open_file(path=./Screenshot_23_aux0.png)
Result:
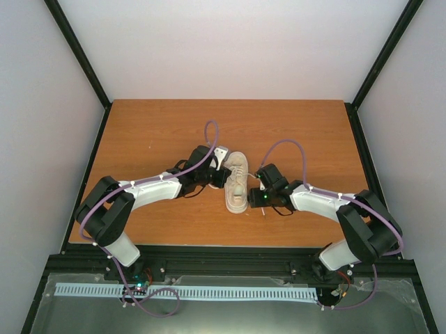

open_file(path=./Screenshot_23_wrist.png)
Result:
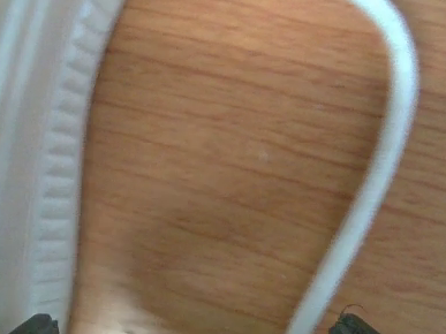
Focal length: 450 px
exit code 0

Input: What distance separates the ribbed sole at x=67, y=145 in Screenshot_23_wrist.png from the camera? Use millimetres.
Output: The camera depth at the ribbed sole at x=67, y=145 in Screenshot_23_wrist.png is 110 mm.
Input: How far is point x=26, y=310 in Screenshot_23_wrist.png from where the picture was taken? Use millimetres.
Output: The distance from the camera to point x=26, y=310 in Screenshot_23_wrist.png is 100 mm.
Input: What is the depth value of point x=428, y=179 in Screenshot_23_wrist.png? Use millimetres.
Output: Seen from the camera, point x=428, y=179 in Screenshot_23_wrist.png lies at a depth of 105 mm.
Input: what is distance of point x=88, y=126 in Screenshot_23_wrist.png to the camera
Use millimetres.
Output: Measured from the camera, point x=88, y=126 in Screenshot_23_wrist.png is 118 mm away.
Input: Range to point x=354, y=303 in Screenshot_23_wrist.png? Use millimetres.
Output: The estimated depth of point x=354, y=303 in Screenshot_23_wrist.png from the camera is 107 mm.
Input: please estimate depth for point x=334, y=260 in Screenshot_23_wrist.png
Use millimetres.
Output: The z-distance from the camera to point x=334, y=260 in Screenshot_23_wrist.png is 106 mm.
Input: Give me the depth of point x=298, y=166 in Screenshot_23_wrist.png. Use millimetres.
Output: The depth of point x=298, y=166 in Screenshot_23_wrist.png is 109 mm.
